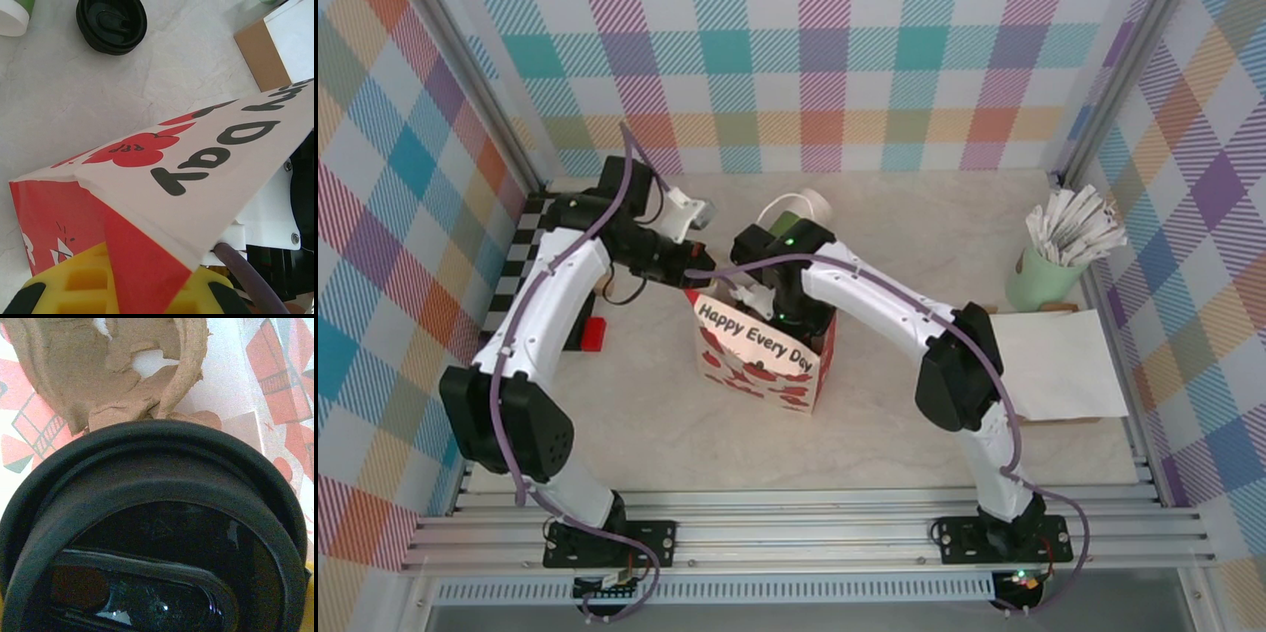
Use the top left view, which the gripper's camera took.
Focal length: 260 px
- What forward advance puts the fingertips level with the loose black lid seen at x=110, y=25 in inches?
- The loose black lid seen at x=110, y=25 lies ahead of the gripper tips, along the gripper axis, by 12.0 inches.
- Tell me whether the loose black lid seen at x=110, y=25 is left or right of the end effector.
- Measured against the claw, the loose black lid seen at x=110, y=25 lies left.
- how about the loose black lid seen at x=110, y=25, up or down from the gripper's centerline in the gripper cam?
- In the gripper's camera frame, the direction toward the loose black lid seen at x=110, y=25 is up.
